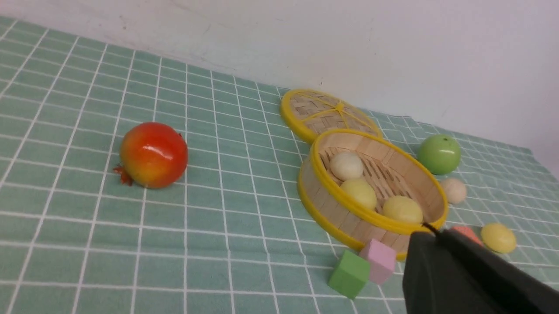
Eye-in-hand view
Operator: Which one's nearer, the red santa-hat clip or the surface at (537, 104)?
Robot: Red santa-hat clip not visible
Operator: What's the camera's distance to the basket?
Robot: 50.5 cm
